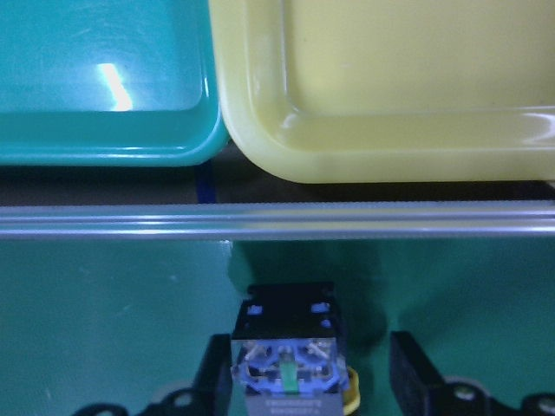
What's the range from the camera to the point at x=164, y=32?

By my estimate, the point at x=164, y=32 is 183 millimetres from the camera.

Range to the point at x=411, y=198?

By my estimate, the point at x=411, y=198 is 181 millimetres from the camera.

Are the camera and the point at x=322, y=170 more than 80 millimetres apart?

yes

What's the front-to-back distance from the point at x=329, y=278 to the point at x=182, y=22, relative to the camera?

With the point at x=329, y=278 set to zero depth, the point at x=182, y=22 sits at 29 millimetres.

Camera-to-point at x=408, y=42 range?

The distance between the lens and the point at x=408, y=42 is 173 millimetres.

